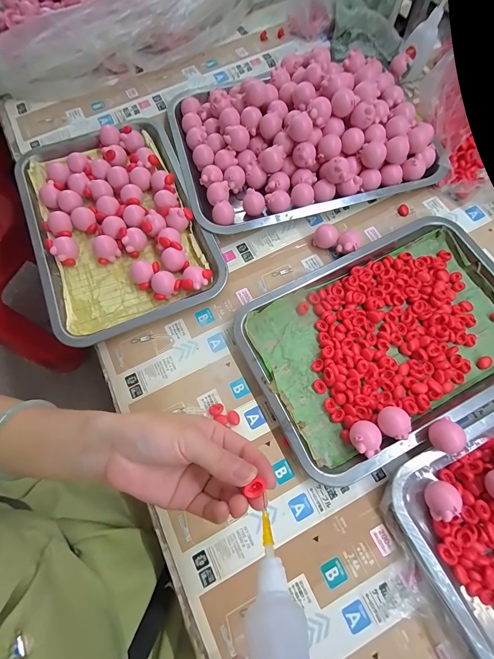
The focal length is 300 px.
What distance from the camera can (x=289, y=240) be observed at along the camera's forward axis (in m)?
0.401

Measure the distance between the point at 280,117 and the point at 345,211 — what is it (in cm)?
15.1

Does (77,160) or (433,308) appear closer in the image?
(433,308)

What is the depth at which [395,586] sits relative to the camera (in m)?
0.274

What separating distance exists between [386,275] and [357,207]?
11.2 centimetres

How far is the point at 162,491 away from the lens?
0.716 ft

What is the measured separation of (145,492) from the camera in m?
0.213

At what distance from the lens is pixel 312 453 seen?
11.91 inches

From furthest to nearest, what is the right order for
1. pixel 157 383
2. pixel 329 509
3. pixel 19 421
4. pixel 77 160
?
pixel 77 160 > pixel 157 383 > pixel 329 509 > pixel 19 421

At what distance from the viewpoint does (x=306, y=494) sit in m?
0.303

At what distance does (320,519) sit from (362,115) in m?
0.466

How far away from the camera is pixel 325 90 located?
396mm

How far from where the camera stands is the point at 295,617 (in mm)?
143

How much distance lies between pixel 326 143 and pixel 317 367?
0.941 feet

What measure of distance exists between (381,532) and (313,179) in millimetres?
408

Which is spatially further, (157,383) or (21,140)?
(21,140)

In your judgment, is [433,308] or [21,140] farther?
[21,140]

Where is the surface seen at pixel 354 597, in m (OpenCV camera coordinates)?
(0.097, 0.242, 0.275)

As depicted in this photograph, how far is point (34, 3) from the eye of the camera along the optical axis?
1.667 ft

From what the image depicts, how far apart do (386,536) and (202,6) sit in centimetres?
74.4

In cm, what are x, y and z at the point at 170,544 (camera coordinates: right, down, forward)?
(-7.3, 20.7, 29.2)

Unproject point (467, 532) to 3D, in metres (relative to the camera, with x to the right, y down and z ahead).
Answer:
(0.200, 0.184, 0.276)

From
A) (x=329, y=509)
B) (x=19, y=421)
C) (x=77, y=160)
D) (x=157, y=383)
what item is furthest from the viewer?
(x=77, y=160)
